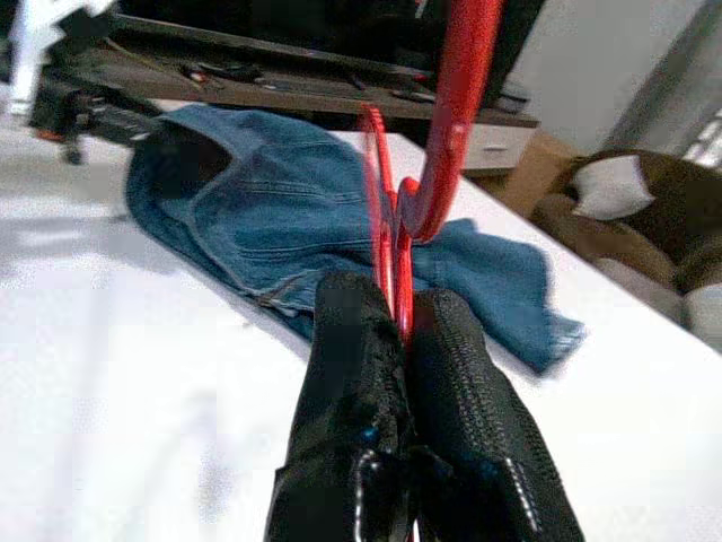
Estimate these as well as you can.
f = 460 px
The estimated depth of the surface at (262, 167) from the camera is 41 cm.
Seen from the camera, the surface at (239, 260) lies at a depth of 36 cm.
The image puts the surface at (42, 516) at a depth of 20 cm.
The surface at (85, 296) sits 29 cm from the camera.
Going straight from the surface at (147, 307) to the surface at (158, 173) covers 13 cm.
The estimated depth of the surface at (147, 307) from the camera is 30 cm.
